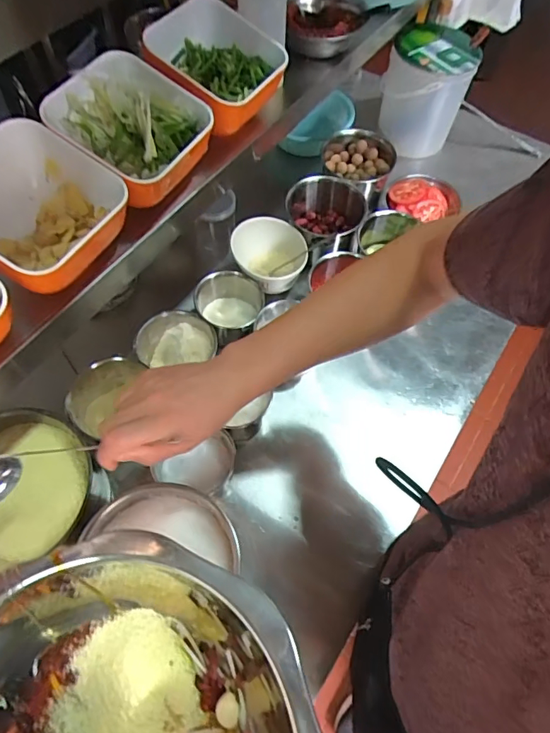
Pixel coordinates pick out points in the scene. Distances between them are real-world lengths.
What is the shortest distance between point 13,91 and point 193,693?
204.1 centimetres

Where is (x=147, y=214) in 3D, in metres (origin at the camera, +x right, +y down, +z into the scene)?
(-0.159, -0.189, 0.582)

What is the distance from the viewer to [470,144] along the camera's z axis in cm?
112.1

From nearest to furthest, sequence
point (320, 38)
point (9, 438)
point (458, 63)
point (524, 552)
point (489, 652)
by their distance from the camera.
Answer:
point (524, 552) → point (489, 652) → point (9, 438) → point (320, 38) → point (458, 63)

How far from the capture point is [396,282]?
45.6 centimetres

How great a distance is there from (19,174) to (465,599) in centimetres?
60.8

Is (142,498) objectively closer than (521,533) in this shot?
No

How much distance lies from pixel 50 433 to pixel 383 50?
0.96 metres

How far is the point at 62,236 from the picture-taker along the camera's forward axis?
533mm

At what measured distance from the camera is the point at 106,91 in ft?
1.87

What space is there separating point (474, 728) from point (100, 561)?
1.049ft

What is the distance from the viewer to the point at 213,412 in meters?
0.45

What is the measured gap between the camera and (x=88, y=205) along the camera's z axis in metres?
0.56

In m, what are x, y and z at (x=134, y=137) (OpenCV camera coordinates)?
(-0.171, -0.279, 0.571)

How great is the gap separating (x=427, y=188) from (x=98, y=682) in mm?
974

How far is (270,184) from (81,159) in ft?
2.19

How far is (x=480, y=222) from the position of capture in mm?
363

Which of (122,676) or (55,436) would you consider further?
(55,436)

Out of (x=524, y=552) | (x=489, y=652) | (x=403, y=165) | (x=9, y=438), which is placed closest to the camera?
(x=524, y=552)

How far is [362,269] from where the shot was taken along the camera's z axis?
463mm

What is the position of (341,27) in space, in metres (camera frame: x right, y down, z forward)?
(0.103, -0.527, 0.729)

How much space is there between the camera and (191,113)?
578 mm

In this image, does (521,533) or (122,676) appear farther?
(122,676)
